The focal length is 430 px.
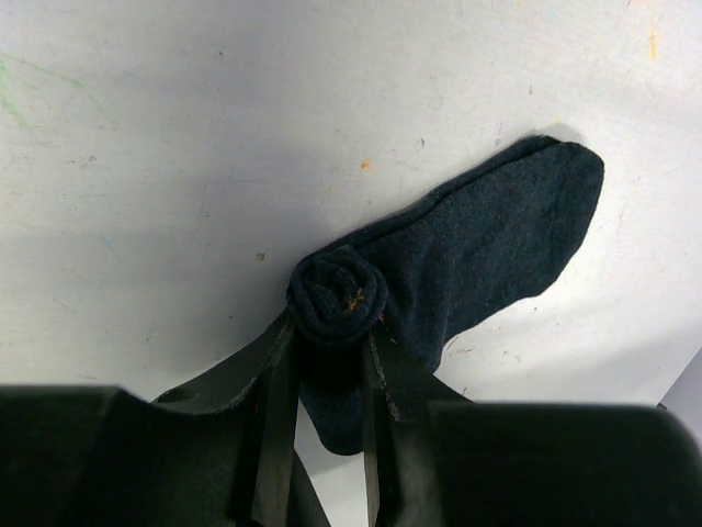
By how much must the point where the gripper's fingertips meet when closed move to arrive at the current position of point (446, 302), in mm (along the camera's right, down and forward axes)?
(45, -3, 23)

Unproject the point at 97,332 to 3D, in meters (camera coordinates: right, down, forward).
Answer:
(-0.070, 0.018, 0.119)

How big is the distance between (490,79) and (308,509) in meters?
0.162

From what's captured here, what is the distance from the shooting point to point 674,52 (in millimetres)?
186

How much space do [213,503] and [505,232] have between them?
0.500 feet

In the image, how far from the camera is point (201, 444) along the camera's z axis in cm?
5.1

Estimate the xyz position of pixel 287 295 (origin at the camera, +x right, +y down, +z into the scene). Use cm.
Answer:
(-2.0, 1.0, 13.9)

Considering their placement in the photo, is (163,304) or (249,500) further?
(163,304)

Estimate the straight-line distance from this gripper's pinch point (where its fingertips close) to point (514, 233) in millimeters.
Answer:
90

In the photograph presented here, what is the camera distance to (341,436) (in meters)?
0.162

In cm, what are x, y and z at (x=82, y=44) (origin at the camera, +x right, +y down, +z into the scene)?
(-5.4, -4.5, 8.5)

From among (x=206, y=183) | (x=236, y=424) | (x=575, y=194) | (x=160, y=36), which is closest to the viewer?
(x=236, y=424)

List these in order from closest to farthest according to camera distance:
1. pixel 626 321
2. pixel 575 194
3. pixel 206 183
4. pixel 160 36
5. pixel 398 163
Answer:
pixel 160 36 < pixel 206 183 < pixel 398 163 < pixel 575 194 < pixel 626 321

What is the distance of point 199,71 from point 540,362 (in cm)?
27.6

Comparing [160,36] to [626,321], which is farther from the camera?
[626,321]

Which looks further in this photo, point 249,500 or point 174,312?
point 174,312

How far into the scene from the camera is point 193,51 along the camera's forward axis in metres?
0.096

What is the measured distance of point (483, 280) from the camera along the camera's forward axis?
18.9 cm

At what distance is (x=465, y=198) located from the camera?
6.22 inches

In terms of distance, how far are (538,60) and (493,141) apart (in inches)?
1.19

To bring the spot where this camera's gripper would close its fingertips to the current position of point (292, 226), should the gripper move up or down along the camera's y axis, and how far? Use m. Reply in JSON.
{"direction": "up", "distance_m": 0.030}

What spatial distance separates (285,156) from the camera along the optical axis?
120 millimetres

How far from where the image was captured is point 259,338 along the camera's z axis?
4.36 inches

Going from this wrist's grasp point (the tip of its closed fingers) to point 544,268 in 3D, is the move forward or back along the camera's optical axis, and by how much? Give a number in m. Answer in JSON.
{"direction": "forward", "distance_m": 0.056}

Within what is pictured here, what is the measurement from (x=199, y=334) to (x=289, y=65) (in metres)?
0.084

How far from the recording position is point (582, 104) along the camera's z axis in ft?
0.568

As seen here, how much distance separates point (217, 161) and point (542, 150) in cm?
12.5
